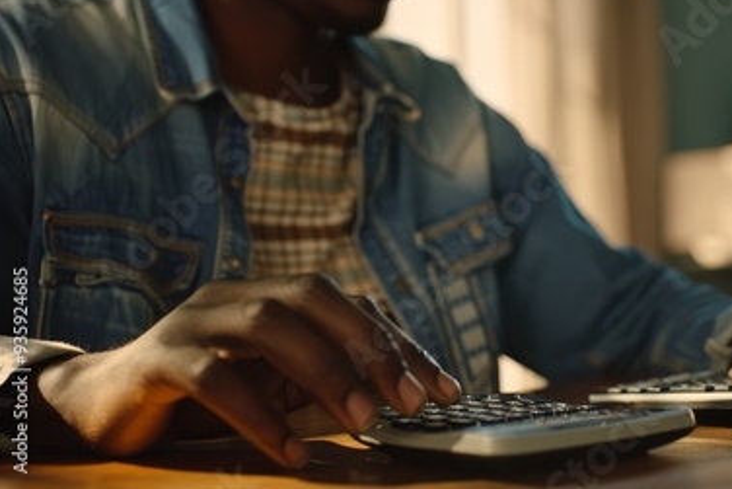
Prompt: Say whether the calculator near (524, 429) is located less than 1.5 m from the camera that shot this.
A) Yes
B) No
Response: A)

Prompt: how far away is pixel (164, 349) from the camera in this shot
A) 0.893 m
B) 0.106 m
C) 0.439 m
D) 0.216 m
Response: A)

